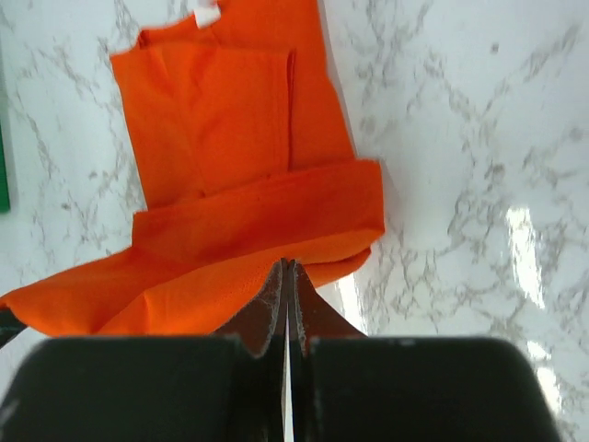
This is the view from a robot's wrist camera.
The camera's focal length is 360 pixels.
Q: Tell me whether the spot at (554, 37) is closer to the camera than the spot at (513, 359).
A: no
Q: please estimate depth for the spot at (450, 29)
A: 25.0 centimeters
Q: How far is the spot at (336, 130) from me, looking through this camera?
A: 28.7 centimeters
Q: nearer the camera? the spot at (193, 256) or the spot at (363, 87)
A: the spot at (363, 87)
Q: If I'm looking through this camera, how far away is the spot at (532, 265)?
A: 24.3 centimeters
